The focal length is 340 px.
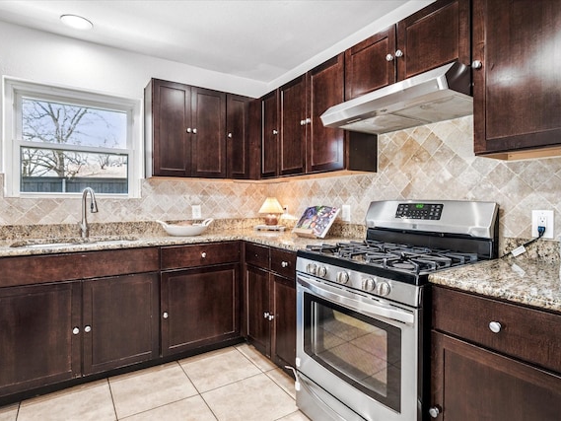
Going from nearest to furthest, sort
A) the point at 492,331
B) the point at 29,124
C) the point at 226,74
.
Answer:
the point at 492,331, the point at 29,124, the point at 226,74

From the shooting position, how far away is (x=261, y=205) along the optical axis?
362 cm

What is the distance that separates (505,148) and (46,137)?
3.10 meters

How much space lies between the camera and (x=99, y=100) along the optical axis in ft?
9.35

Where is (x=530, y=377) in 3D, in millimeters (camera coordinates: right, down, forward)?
(789, 525, 1066)

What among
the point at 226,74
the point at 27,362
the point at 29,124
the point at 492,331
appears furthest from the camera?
the point at 226,74

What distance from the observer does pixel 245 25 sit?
2.43 meters

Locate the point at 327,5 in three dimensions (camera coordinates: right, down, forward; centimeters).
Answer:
(31, -134, 220)

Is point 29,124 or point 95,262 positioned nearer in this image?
point 95,262

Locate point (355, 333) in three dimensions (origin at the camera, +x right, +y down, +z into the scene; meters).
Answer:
(0.37, 0.60, 1.65)

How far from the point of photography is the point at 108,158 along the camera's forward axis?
2.92 metres

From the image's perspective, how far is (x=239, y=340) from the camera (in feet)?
9.24

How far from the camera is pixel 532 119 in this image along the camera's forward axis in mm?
1300

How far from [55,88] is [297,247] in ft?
7.60

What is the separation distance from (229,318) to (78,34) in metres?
2.52

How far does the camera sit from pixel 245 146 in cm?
317

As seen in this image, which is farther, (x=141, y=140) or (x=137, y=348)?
(x=141, y=140)

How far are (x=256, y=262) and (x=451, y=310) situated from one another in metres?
1.55

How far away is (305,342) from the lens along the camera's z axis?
1.99m

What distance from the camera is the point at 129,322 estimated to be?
7.65 ft

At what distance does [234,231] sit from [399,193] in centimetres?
164

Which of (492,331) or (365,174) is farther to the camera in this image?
(365,174)

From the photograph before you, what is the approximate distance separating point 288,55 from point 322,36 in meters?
0.42
